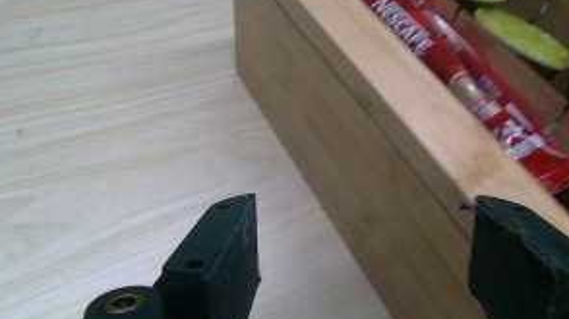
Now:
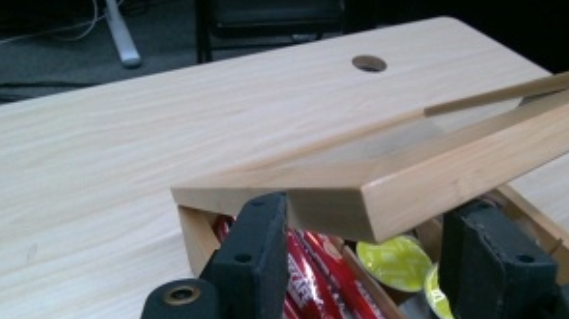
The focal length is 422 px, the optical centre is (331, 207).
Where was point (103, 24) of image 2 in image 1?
out of view
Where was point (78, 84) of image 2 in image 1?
out of view
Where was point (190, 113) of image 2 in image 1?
out of view
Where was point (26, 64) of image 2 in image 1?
out of view
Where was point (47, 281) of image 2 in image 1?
[56, 65]
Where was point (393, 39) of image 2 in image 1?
out of view
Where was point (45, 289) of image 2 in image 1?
[53, 73]
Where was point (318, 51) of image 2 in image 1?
out of view
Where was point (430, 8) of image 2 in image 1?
out of view
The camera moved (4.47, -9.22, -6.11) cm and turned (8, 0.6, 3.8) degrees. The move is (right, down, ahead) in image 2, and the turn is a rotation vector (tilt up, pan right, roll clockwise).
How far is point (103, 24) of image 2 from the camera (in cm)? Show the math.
Match in image 1: out of view, so can't triangulate
Estimated depth ≈ 191.2 cm
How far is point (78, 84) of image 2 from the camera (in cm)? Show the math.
Match in image 1: out of view, so can't triangulate
Estimated depth ≈ 157.8 cm
